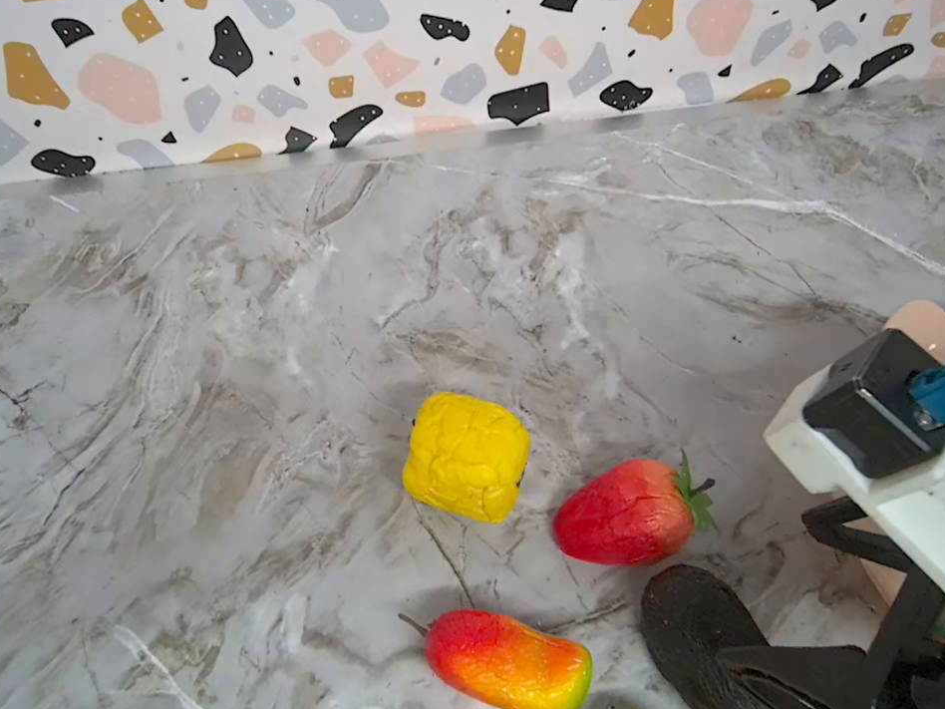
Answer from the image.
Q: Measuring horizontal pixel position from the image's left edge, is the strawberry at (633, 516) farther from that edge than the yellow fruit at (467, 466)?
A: Yes
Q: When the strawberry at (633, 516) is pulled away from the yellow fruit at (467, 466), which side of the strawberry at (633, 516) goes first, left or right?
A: Right
